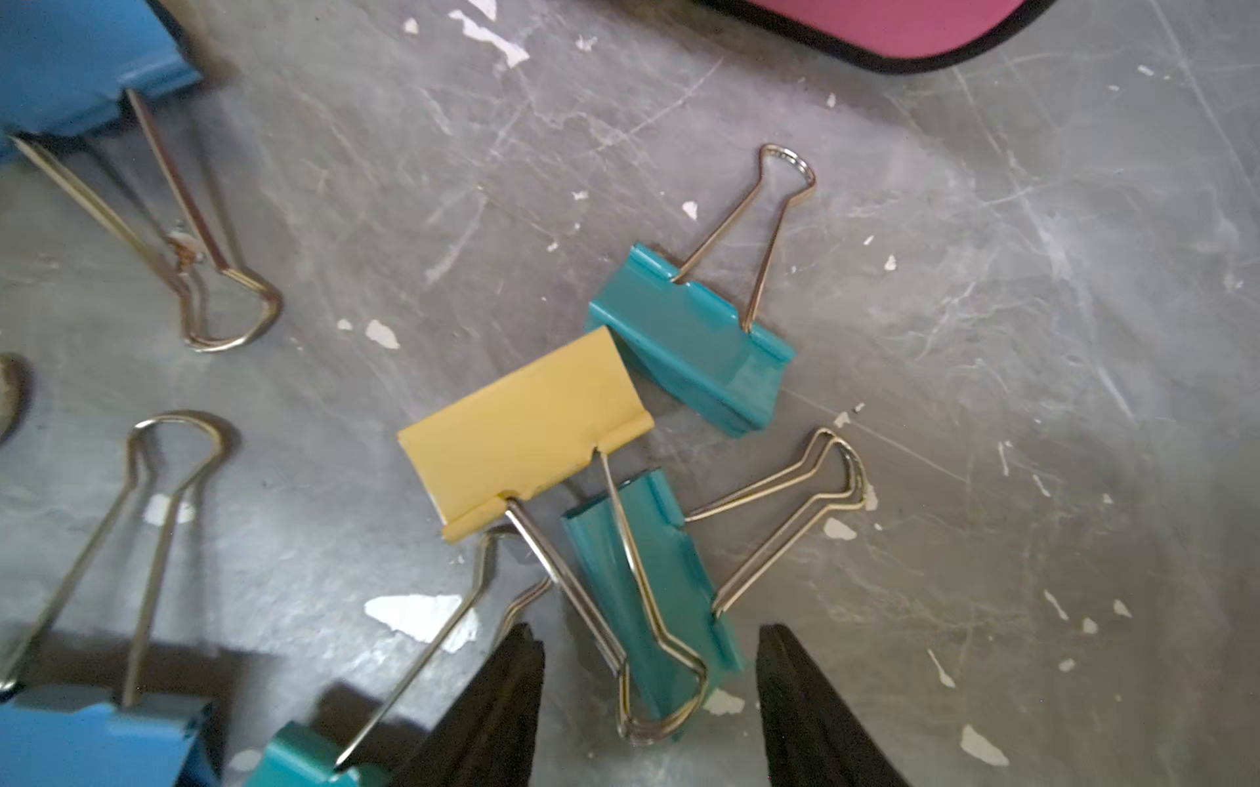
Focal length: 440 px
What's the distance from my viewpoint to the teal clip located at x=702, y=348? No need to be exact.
0.11 m

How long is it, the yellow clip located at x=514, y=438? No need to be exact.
0.05 m

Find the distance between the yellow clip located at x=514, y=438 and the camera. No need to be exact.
0.10 m

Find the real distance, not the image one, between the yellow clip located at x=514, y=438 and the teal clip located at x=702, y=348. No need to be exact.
0.05 m

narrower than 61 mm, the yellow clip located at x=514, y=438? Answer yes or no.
yes

